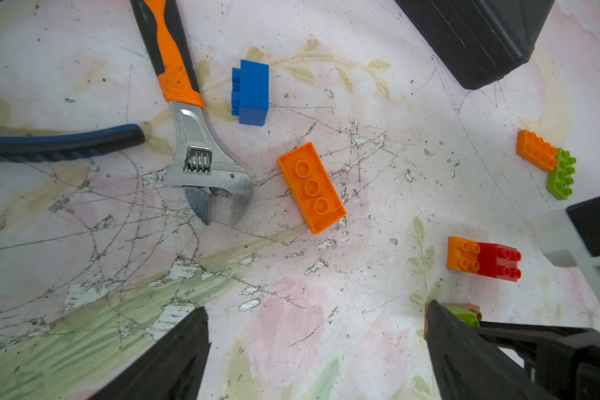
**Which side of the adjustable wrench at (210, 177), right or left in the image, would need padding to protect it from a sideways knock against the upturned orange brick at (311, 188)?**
right

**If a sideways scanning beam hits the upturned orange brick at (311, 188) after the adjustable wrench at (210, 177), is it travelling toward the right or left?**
right

